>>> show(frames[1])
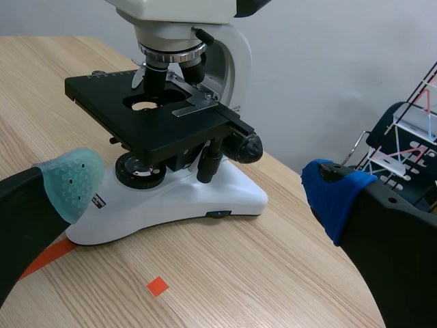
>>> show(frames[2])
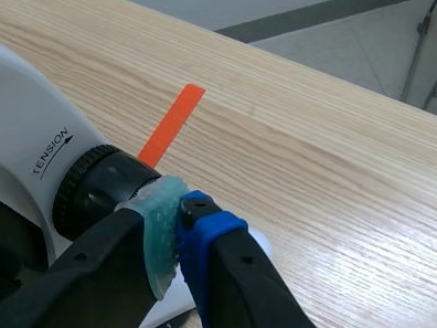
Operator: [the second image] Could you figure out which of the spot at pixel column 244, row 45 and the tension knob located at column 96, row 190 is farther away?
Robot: the spot at pixel column 244, row 45
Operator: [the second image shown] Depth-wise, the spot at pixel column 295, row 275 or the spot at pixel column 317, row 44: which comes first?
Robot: the spot at pixel column 295, row 275
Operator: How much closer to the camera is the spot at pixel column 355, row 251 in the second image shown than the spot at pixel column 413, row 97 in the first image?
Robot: 842 mm
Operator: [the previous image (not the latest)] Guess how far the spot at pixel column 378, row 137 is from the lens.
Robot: 1203 mm
